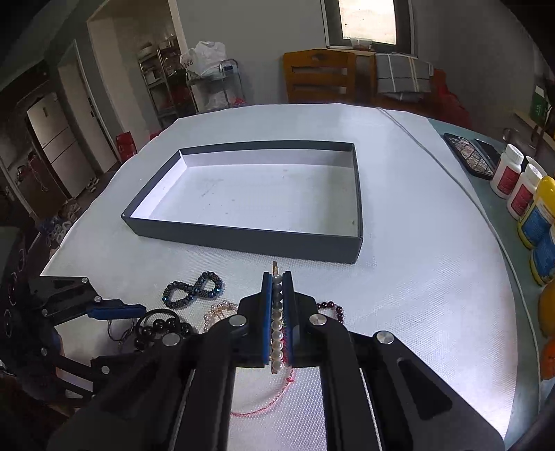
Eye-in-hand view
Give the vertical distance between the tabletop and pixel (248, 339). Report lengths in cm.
9.9 centimeters
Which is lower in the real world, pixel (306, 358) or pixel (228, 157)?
Pixel (228, 157)
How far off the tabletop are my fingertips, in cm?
5.8 centimeters
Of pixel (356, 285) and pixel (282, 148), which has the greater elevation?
Pixel (282, 148)
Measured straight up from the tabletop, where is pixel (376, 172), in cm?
0.0 centimeters
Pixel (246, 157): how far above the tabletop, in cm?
1.6 centimeters
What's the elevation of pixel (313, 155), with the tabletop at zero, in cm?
1.9 centimeters
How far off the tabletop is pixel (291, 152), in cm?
2.2 centimeters
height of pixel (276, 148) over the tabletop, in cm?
2.9 centimeters
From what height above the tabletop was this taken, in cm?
17.9 centimeters
